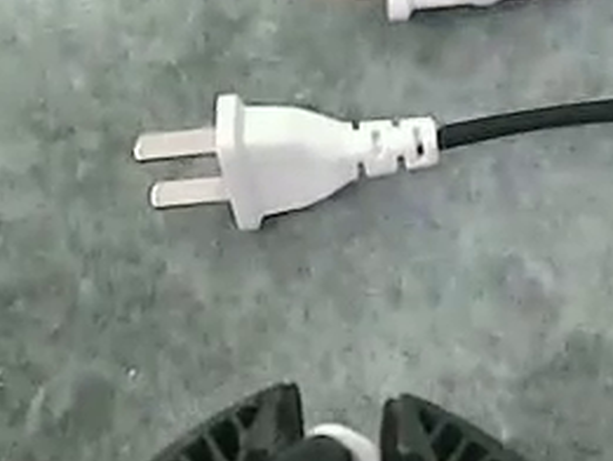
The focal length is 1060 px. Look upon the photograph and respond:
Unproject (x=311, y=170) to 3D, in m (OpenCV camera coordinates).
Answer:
(0.001, -0.010, 0.187)

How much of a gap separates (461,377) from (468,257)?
21 mm

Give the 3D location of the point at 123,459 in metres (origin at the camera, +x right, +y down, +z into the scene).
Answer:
(-0.032, 0.040, 0.190)

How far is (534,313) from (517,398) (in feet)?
0.048

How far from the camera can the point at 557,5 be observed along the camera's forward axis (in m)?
0.193

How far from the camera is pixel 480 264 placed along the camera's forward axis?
185mm

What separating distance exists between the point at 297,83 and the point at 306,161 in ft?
0.074

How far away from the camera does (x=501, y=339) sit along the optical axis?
181mm

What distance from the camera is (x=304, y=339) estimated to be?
18.9 cm

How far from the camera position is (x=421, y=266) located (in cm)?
18.7

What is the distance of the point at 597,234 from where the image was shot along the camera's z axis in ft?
0.595

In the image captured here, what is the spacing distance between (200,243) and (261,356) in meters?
0.024

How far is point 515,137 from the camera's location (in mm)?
189

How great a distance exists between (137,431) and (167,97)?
0.063 metres

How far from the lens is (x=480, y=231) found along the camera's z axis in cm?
18.6

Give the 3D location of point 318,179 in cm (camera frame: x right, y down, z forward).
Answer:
(0.2, -0.9, 18.8)

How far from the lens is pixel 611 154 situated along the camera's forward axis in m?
0.184
